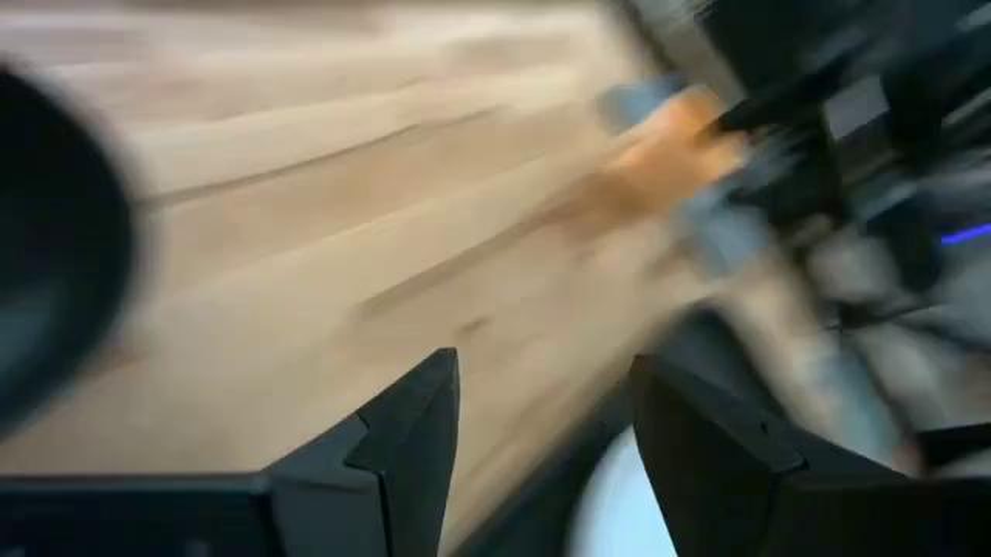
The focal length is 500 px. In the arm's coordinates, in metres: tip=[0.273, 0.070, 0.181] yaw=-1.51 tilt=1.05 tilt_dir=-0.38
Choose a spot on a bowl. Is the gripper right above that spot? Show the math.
Bowl: at (47, 279)
Where the gripper would land: (293, 488)
Offset right in the picture ≈ -0.116 m
Offset up in the picture ≈ 0.065 m
Picture right, in the arm's axes = (cos(yaw), sin(yaw)) = (cos(-1.51), sin(-1.51)) = (0.061, -0.998)
Picture up, in the arm's axes = (-sin(yaw), cos(yaw)) = (0.998, 0.061)
Move = offset right × picture right + offset up × picture up = -0.116 × (0.061, -0.998) + 0.065 × (0.998, 0.061) = (0.058, 0.120) m
Goal = tip + move = (0.273, 0.070) + (0.058, 0.120) = (0.331, 0.190) m
Length of the move = √(0.058² + 0.120²) = 0.133 m
Lined up (within 0.02 m)? 0.133 ≥ 0.02, so no
